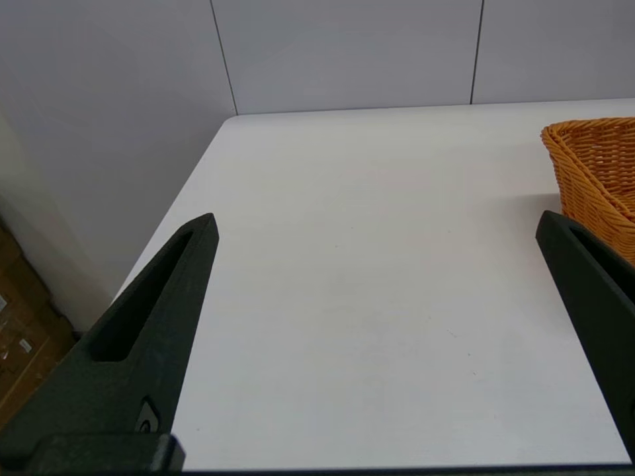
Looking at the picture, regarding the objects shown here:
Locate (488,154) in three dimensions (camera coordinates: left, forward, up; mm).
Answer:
(-233, 563, 114)

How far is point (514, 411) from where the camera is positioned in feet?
0.960

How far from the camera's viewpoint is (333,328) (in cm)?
36.7

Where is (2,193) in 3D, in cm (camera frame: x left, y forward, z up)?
(60.6, 87.3, 8.6)

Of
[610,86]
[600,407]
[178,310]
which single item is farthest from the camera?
[610,86]

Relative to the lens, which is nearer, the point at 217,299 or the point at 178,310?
the point at 178,310

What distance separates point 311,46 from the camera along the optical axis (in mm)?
646

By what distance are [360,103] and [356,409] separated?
521 millimetres

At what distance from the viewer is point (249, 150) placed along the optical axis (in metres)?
0.621

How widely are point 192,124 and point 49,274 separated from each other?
563mm

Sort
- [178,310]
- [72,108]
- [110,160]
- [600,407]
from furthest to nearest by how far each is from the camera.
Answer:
[110,160] > [72,108] > [600,407] > [178,310]

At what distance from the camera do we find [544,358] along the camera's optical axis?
322 millimetres

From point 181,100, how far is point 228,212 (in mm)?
305

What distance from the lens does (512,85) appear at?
2.154 ft

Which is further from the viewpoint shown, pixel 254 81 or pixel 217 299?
pixel 254 81

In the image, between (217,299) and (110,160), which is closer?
(217,299)

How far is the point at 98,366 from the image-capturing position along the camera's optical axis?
3.02 inches

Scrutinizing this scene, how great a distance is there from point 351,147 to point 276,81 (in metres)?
0.183

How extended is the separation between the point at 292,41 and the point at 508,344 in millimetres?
527

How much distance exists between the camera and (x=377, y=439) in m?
0.290

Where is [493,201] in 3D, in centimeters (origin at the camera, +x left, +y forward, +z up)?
(-20.6, 48.2, 4.2)

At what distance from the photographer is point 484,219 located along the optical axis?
18.05 inches

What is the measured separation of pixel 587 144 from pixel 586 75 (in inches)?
11.49
